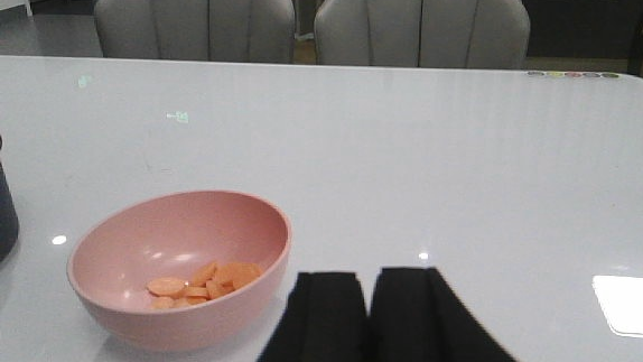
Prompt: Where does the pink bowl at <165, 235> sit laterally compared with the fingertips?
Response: Left: 143 millimetres

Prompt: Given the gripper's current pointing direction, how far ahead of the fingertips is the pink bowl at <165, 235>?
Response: 258 millimetres

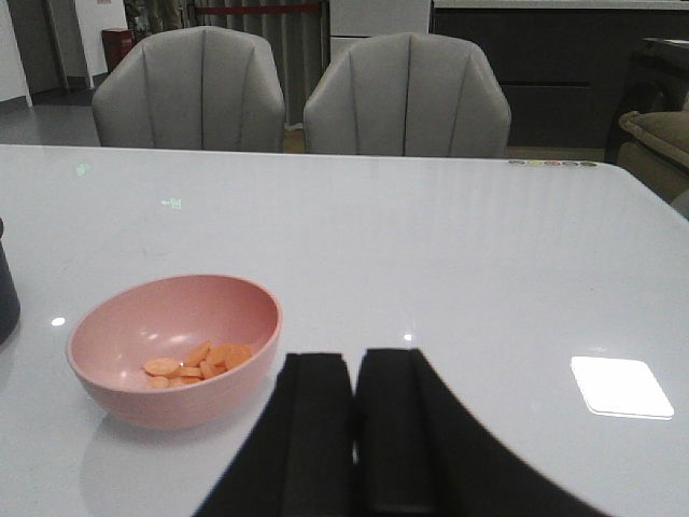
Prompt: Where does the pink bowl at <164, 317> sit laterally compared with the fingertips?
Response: Left: 140 millimetres

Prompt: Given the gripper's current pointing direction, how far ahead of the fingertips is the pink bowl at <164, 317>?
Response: 261 millimetres

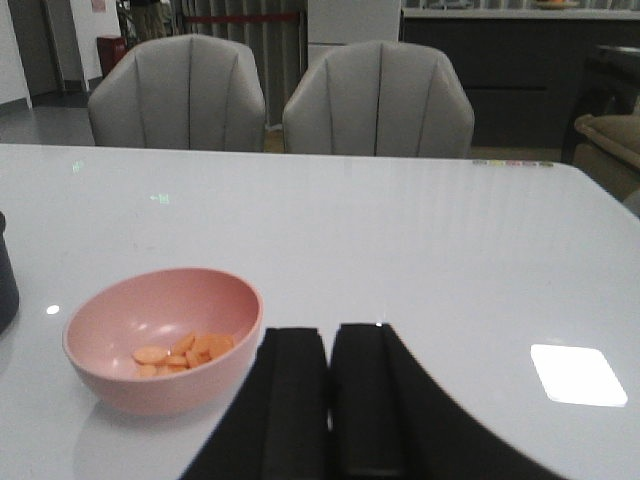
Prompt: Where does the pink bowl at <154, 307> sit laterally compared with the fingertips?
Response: Left: 139 millimetres

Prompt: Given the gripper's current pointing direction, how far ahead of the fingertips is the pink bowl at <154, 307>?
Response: 259 millimetres

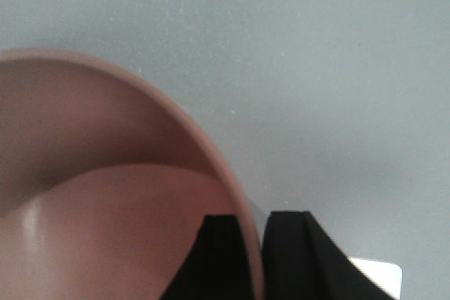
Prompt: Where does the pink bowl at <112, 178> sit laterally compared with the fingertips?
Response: Left: 58 millimetres

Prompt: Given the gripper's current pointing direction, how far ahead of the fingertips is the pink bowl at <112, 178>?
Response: 42 millimetres

